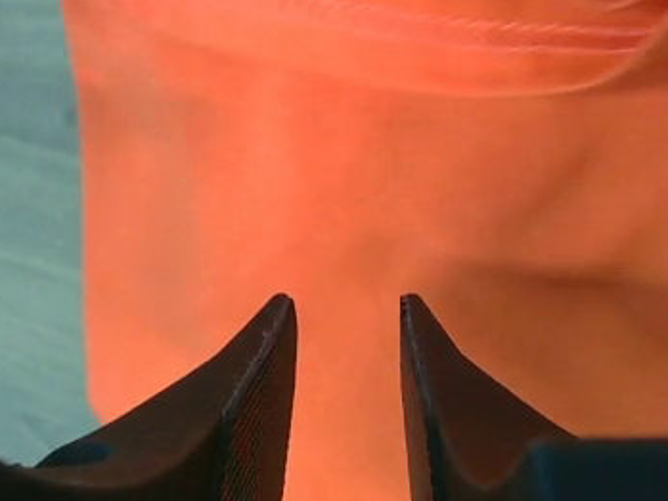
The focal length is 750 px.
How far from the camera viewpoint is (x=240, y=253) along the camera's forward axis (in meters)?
0.23

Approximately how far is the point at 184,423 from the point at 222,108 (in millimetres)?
144

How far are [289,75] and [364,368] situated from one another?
81 mm

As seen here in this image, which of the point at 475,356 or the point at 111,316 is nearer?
the point at 475,356

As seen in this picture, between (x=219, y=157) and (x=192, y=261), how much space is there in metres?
0.04

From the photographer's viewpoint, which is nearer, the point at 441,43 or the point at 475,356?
the point at 441,43

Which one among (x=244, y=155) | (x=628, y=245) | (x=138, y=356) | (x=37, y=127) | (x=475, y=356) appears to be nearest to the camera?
(x=628, y=245)

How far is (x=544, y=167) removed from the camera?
0.16 m

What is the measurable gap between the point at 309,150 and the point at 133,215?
8.1cm

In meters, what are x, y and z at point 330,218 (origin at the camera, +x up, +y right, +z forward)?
(0.009, -0.001, 0.203)

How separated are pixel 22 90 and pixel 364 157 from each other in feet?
0.57

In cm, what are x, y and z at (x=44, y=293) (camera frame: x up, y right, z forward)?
(-1.8, -12.2, 32.6)

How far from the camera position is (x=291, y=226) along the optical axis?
21.1cm

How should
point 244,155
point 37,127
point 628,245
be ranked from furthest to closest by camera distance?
point 37,127, point 244,155, point 628,245

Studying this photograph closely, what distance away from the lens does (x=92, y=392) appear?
28.7 centimetres

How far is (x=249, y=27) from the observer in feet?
0.64

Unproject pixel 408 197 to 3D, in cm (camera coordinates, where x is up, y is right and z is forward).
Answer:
(1.3, 1.9, 18.6)

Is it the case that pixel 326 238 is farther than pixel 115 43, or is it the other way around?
pixel 115 43

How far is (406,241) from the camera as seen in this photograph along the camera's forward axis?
7.45 inches

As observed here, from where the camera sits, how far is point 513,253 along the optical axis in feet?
0.56

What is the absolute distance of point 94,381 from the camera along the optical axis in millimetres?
285

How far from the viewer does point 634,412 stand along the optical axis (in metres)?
0.17

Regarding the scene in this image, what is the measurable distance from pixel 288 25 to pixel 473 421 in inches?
5.11
